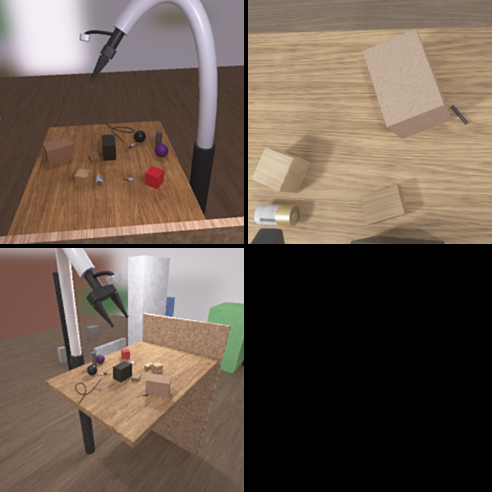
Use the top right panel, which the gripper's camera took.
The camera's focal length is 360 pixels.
Distance of the cube @ (x=280, y=171) from the lens? Reply in plain English.
Roughly 47.1 cm.
Estimate the real-world distance between the battery @ (x=277, y=214) and the surface at (x=319, y=235). Reply in plain English.
Close to 6.0 cm.
Is the camera closer to the box @ (x=406, y=85) than to the battery @ (x=277, y=214)?
Yes
Does the surface at (x=319, y=235) lie beyond 100 cm of the camera?
No
How far is the surface at (x=483, y=155) from me, looking through this camera? Reply in plain English.
Around 43.5 cm.
For this image, determine the depth of the surface at (x=364, y=41). Reply in plain English.
About 52.7 cm from the camera.
Check: the surface at (x=345, y=98) nearer than 30 cm to camera?
No
The surface at (x=450, y=151) is how far from the camera? Reply in plain English.
I'd say 45.0 cm.
